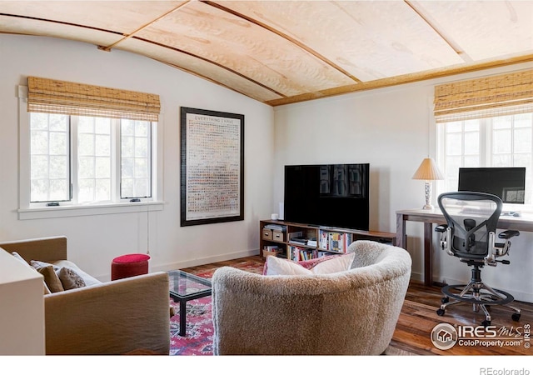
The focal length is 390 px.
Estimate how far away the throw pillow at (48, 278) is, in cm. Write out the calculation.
Edge pixels: (35, 260), (59, 292)
Real size ≈ 20.1 cm
Size in the image = √((59 − 35)² + (292 − 260)²) = 40 px
Depth = focal length × real size ÷ size in the image = 390 × 20.1 ÷ 40 = 196.0 cm
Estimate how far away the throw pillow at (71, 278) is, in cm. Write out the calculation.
Edge pixels: (58, 270), (85, 286)
Real size ≈ 17.2 cm
Size in the image = √((85 − 58)² + (286 − 270)²) = 31 px
Depth = focal length × real size ÷ size in the image = 390 × 17.2 ÷ 31 = 216.4 cm
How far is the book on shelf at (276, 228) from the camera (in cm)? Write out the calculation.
Edge pixels: (263, 226), (286, 229)
Real size ≈ 30.7 cm
Size in the image = √((286 − 263)² + (229 − 226)²) = 23 px
Depth = focal length × real size ÷ size in the image = 390 × 30.7 ÷ 23 = 520.6 cm
